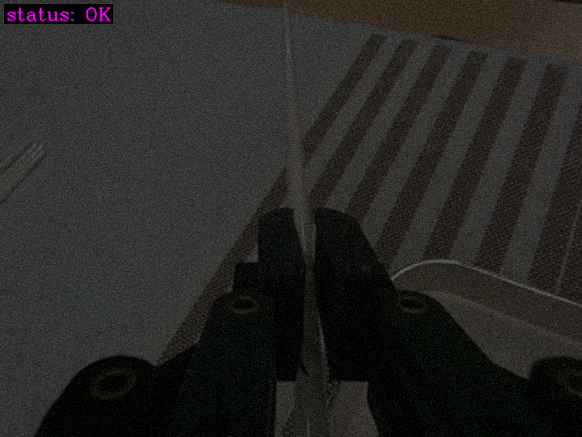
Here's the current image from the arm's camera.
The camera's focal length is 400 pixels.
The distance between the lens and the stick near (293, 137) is thirteen centimetres.
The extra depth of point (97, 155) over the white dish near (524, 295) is ten centimetres.
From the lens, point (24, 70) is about thirty-four centimetres away.
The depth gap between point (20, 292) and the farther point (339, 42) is seven centimetres.
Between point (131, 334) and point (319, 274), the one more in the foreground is point (319, 274).
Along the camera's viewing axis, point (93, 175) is twenty-six centimetres out.
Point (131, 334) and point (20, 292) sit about eight centimetres from each other.
